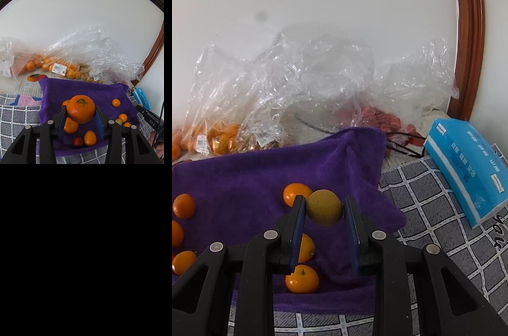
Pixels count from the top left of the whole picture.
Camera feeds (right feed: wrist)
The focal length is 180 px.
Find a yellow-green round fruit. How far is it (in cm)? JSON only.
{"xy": [324, 207], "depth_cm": 11.1}
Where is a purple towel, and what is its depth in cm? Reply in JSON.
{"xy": [251, 172], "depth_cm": 26.9}
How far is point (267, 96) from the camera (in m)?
0.28
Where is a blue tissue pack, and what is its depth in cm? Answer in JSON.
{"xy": [470, 167], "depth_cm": 16.3}
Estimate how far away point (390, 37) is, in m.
0.31
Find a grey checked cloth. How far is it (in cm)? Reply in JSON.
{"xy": [452, 219], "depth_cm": 16.7}
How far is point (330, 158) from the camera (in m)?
0.25
